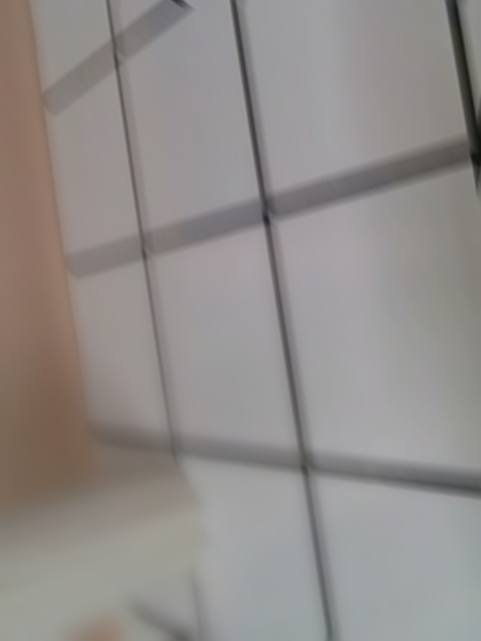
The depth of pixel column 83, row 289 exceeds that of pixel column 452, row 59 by 22.6 centimetres.
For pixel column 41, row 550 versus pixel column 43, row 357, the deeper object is pixel column 43, row 357.
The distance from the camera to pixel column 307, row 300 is 27.1 centimetres.
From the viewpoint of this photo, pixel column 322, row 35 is 24.5 centimetres away.
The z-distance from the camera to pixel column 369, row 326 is 24.7 centimetres.
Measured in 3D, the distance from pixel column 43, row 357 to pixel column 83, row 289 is 6.8 centimetres.
